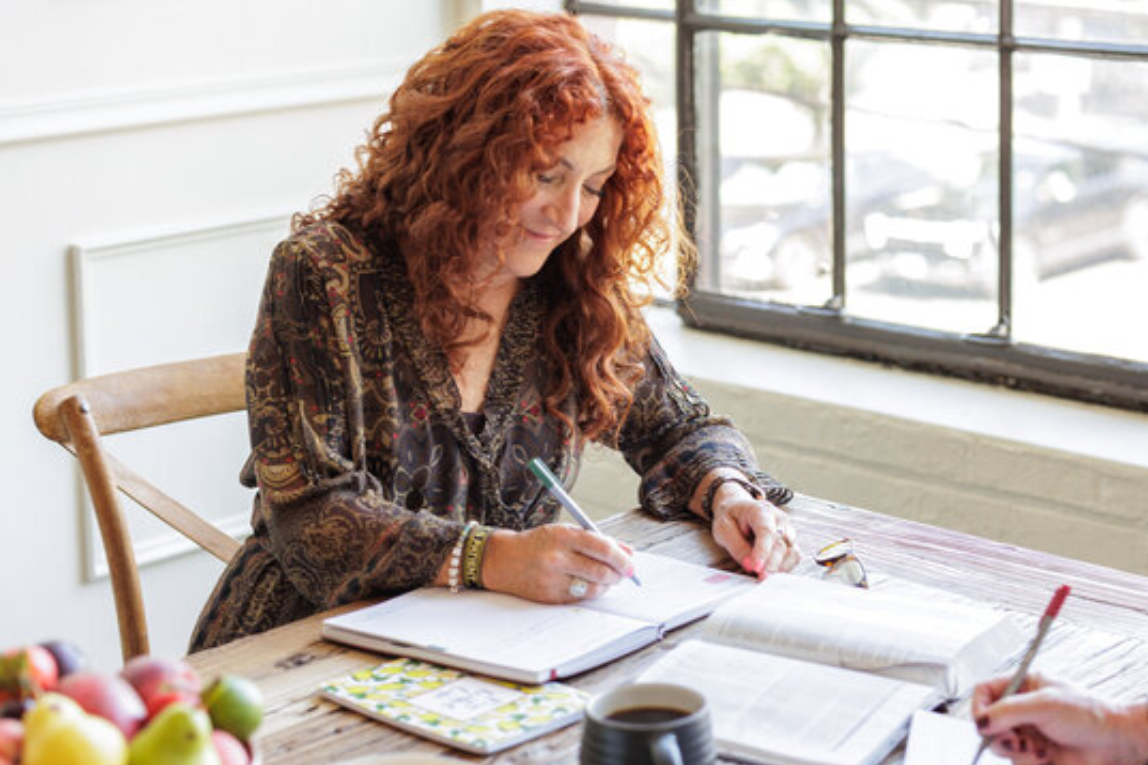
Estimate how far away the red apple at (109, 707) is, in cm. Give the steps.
Opposite edges: (61, 678), (138, 730)
Physical size ≈ 5.8 cm
Size in the image = √((138 − 61)² + (730 − 678)²) = 93 px
Focal length ≈ 1920 px
Distance = focal length × physical size ÷ size in the image = 1920 × 5.8 ÷ 93 = 119.7 cm
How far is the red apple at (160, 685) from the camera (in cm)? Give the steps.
Opposite edges: (124, 680), (199, 680)
Physical size ≈ 5.0 cm
Size in the image = 199 − 124 = 75 px
Distance = focal length × physical size ÷ size in the image = 1920 × 5.0 ÷ 75 = 128.0 cm
